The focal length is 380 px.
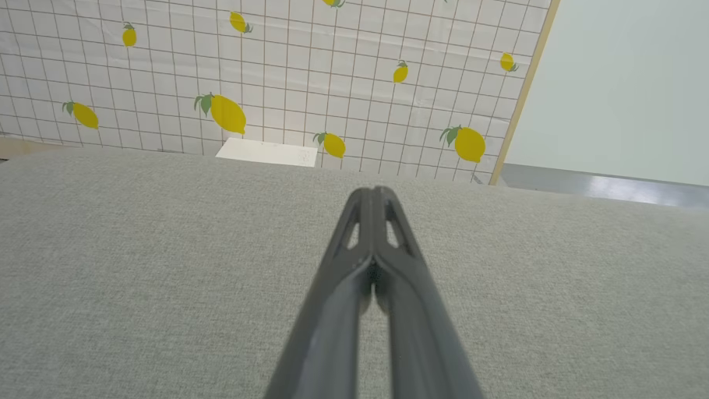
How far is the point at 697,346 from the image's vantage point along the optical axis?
0.864 feet

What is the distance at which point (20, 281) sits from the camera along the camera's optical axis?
0.243 m

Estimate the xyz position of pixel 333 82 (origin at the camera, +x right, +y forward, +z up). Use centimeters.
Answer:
(-4.7, 85.6, 27.1)

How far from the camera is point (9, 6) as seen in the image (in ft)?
2.496

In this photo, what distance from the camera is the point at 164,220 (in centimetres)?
30.9

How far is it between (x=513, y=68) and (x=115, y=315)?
2.868 ft

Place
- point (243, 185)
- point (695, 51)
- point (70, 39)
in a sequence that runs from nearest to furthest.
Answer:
point (243, 185)
point (70, 39)
point (695, 51)

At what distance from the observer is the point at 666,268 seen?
0.338 metres

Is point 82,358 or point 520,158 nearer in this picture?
point 82,358

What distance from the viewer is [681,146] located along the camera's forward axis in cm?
113.2

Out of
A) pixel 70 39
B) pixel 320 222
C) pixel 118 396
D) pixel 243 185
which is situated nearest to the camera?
pixel 118 396

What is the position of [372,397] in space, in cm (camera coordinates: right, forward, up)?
(0.9, 20.6, -10.4)

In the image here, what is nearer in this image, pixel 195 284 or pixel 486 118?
pixel 195 284

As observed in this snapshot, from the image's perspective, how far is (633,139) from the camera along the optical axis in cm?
111.8

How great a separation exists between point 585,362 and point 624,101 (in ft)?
3.595

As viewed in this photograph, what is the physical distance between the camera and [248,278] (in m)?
0.266

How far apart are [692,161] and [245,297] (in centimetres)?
148.1

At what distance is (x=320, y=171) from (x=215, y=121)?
581mm

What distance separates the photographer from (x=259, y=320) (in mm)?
238

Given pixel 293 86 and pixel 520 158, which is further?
pixel 520 158

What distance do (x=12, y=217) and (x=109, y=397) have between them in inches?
8.03

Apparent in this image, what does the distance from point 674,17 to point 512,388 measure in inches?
46.25

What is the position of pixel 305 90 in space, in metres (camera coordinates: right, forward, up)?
(-0.115, 0.868, 0.255)
